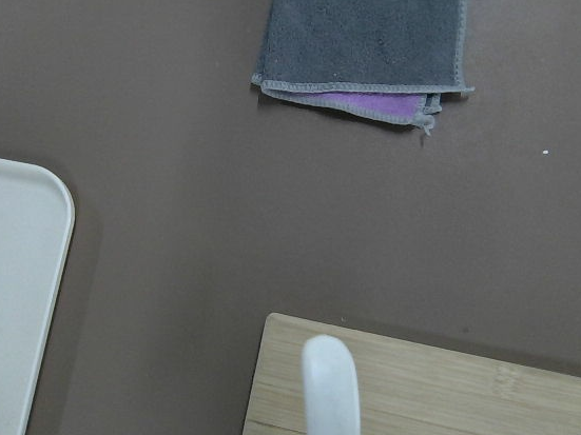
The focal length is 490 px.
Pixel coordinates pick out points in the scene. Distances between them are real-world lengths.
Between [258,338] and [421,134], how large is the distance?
0.552 feet

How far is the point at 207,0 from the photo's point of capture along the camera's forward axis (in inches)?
13.41

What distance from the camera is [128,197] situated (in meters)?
0.330

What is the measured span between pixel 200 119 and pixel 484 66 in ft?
0.622

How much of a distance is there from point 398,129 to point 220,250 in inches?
5.52

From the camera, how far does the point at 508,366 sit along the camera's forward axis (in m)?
0.280

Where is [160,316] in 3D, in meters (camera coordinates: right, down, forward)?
(-0.085, 0.065, 0.319)

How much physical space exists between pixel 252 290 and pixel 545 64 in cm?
23.8

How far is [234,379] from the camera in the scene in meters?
0.310

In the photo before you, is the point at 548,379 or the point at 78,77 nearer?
the point at 548,379

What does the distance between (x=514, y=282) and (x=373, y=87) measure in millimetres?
150

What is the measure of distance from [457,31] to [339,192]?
129 mm

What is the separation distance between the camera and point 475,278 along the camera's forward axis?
303 millimetres

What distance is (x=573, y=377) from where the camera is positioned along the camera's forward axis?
277 millimetres

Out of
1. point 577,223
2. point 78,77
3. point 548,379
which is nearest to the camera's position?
point 548,379

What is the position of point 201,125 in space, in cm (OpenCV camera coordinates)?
(-6.0, -6.2, 33.1)

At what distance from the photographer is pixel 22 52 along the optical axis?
13.77 inches

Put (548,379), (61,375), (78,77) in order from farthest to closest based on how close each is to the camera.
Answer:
(78,77) > (61,375) > (548,379)

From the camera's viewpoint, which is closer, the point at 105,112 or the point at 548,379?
the point at 548,379

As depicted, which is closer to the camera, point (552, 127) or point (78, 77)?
point (552, 127)

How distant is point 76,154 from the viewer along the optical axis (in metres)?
0.337

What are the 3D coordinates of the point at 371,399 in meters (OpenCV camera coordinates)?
(0.048, 0.107, 0.285)

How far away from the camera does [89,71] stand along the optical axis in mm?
343
